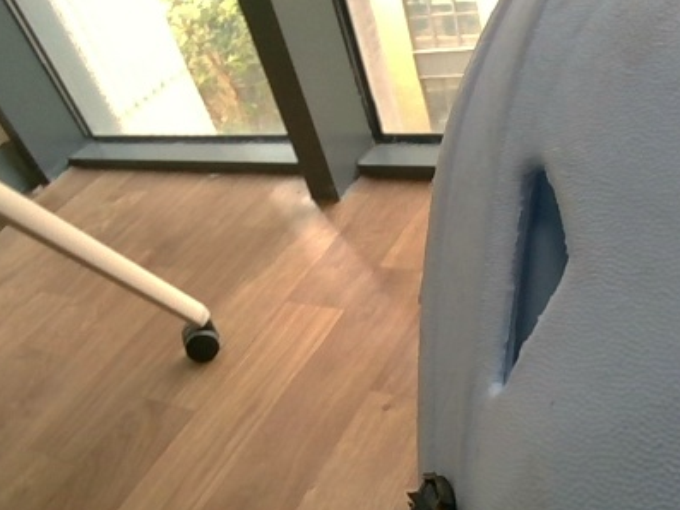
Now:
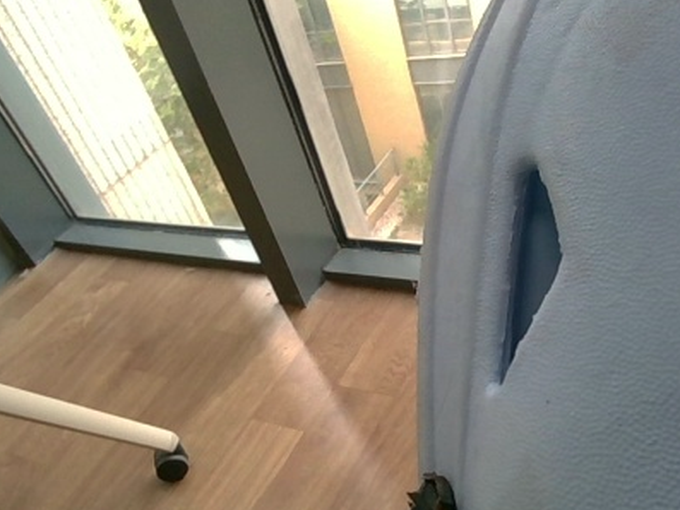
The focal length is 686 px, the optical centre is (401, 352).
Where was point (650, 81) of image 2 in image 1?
moved
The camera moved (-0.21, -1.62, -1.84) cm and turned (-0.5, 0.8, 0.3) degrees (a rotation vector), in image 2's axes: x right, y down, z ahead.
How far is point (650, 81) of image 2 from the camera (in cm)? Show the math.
Same point in image 1: it moved, so can't triangulate
Depth: about 7.5 cm
